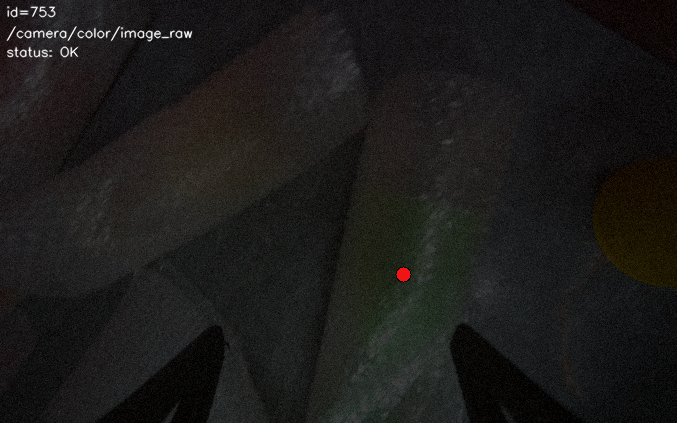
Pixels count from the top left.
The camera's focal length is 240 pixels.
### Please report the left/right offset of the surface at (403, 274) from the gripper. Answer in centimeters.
3.9 cm right

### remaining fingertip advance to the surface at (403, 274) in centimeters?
4.4 cm

